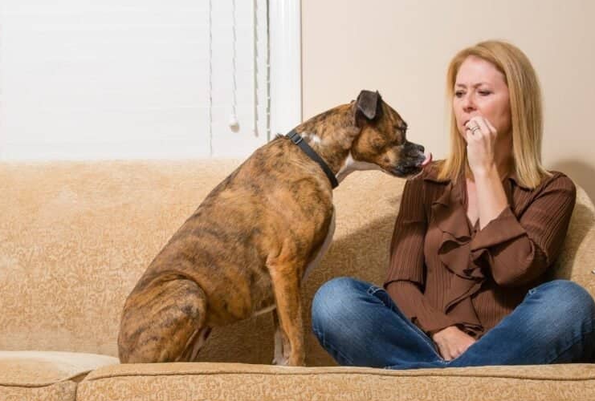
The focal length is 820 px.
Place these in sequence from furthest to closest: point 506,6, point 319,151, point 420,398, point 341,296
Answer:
point 506,6 → point 319,151 → point 341,296 → point 420,398

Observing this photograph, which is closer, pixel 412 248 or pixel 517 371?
pixel 517 371

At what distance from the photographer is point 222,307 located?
8.32ft

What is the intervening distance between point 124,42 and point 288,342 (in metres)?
1.73

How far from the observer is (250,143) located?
3.57m

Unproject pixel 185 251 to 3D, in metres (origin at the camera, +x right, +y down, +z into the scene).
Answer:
(-0.34, 0.16, 2.55)

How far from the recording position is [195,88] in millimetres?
3593

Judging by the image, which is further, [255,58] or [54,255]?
[255,58]

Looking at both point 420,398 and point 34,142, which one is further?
point 34,142

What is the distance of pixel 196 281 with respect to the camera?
249cm

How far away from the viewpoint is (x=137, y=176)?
122 inches

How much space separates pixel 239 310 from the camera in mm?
2568

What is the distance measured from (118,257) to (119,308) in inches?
7.1

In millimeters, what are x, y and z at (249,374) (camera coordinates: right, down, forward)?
(-111, 402, 1893)

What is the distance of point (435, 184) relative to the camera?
109 inches

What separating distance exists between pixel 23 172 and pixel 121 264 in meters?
0.59

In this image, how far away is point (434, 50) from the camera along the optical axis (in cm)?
339

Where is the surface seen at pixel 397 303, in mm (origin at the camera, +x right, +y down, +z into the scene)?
(310, 321, 2537)

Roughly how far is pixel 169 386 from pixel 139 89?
199cm

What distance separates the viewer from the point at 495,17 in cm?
336

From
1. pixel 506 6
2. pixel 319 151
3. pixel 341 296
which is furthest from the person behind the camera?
pixel 506 6

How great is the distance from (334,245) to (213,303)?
1.88 ft

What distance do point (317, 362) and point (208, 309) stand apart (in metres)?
0.48
